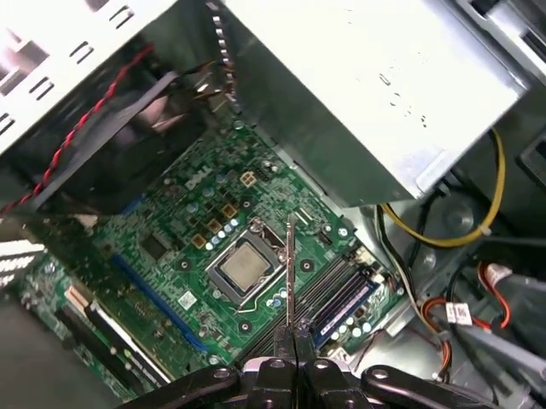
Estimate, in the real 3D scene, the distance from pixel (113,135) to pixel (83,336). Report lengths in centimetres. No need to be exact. 21 cm.
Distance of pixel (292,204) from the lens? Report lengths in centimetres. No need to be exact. 30 cm.
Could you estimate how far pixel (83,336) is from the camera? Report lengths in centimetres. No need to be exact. 28 cm.
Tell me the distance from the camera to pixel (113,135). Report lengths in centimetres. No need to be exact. 15 cm.
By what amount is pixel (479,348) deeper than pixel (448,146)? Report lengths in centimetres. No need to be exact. 8 cm.
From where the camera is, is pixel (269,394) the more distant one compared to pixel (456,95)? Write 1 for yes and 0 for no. 0
